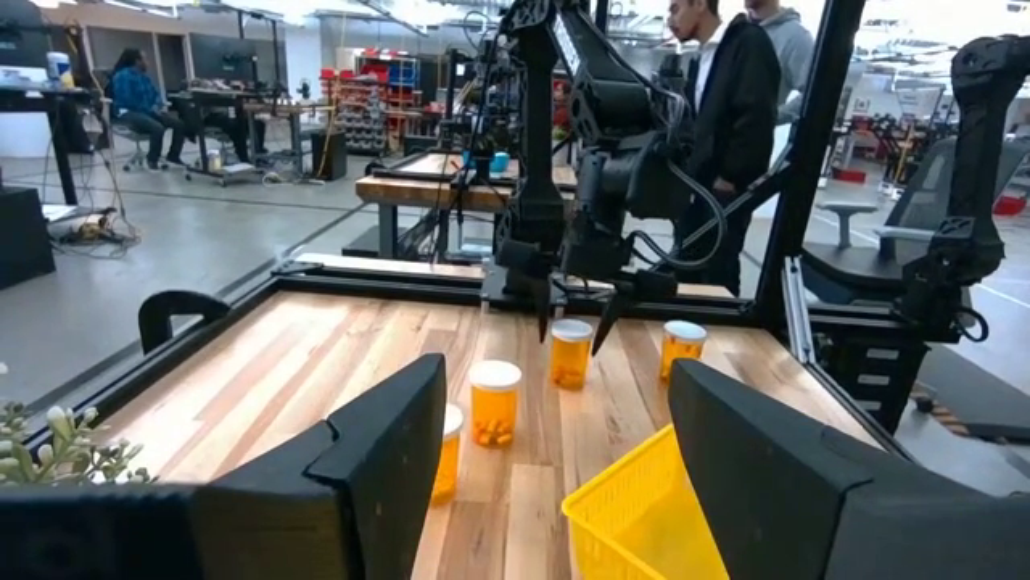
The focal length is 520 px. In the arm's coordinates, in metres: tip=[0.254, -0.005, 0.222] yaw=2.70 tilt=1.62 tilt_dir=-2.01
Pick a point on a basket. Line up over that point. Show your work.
Basket: at (641, 537)
Going straight down, the gripper lands: below the picture
Gap right in the picture: about 0.090 m
Gap up in the picture: about 0.204 m
Picture right, in the arm's axes = (cos(yaw), sin(yaw)) = (cos(2.70), sin(2.70)) = (-0.904, 0.427)
Picture up, in the arm's axes = (-sin(yaw), cos(yaw)) = (-0.427, -0.904)
Move = gap right * picture right + gap up * picture up = 0.090 * (-0.904, 0.427) + 0.204 * (-0.427, -0.904) = (-0.168, -0.146) m
New position = tip + move = (0.254, -0.005) + (-0.168, -0.146) = (0.086, -0.151) m
Distance to move = sqrt((-0.168)^2 + (-0.146)^2) = 0.223 m
Lined up to begin with (within 0.02 m)? 0.223 >= 0.02, so no
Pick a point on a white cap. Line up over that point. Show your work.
White cap: at (494, 376)
Going straight down, the gripper lands: below the picture
Gap right in the picture: about -0.023 m
Gap up in the picture: about 0.310 m
Picture right, in the arm's axes = (cos(yaw), sin(yaw)) = (cos(2.70), sin(2.70)) = (-0.904, 0.427)
Picture up, in the arm's axes = (-sin(yaw), cos(yaw)) = (-0.427, -0.904)
Move = gap right * picture right + gap up * picture up = -0.023 * (-0.904, 0.427) + 0.310 * (-0.427, -0.904) = (-0.112, -0.290) m
New position = tip + move = (0.254, -0.005) + (-0.112, -0.290) = (0.142, -0.295) m
Distance to move = sqrt((-0.112)^2 + (-0.290)^2) = 0.311 m
Lined up to begin with (within 0.02 m)? 0.311 >= 0.02, so no
